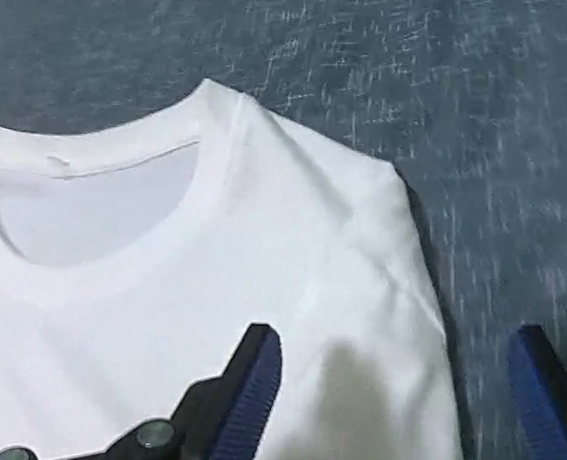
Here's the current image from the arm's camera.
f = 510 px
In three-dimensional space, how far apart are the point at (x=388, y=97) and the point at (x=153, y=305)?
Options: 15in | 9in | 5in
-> 5in
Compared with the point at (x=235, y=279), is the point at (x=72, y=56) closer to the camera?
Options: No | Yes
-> No
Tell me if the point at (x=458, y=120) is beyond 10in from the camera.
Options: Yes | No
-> No
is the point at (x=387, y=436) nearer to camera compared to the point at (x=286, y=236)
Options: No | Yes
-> Yes
